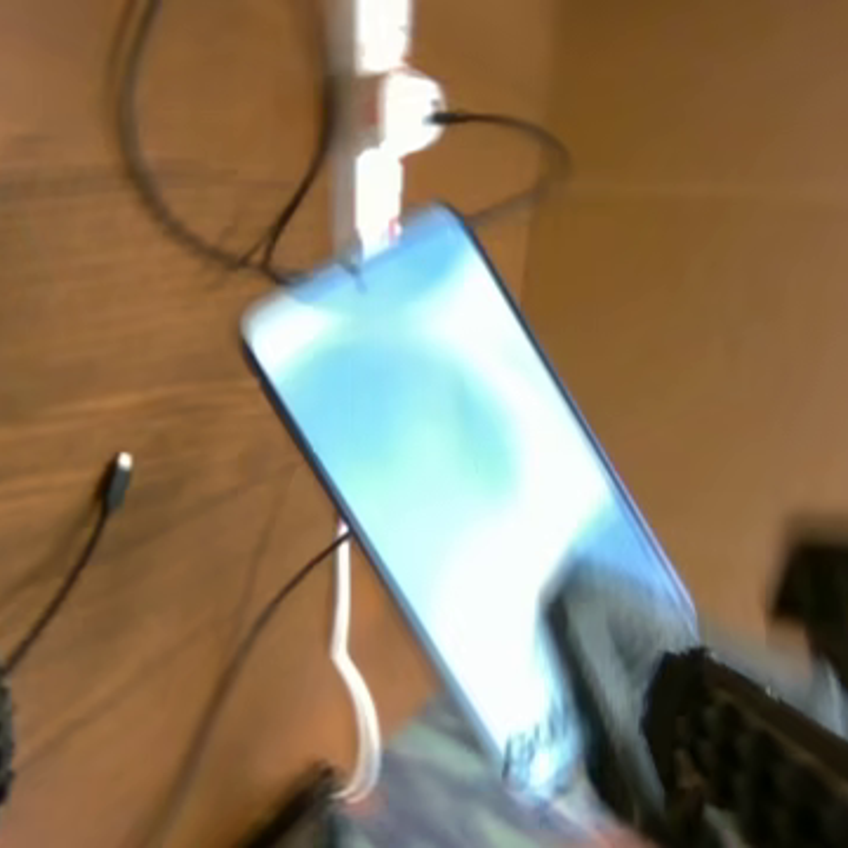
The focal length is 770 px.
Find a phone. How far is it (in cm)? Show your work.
Pixel: (432, 415)
Endpoints: (374, 565), (589, 434)
Size in the image = √((589 - 374)² + (565 - 434)²) = 252 px
Physical size ≈ 7.5 cm
Depth = focal length × physical size / size in the image = 770 × 7.5 / 252 = 22.9 cm
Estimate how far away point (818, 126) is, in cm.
74.3
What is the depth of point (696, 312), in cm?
82.6
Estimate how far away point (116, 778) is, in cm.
44.8
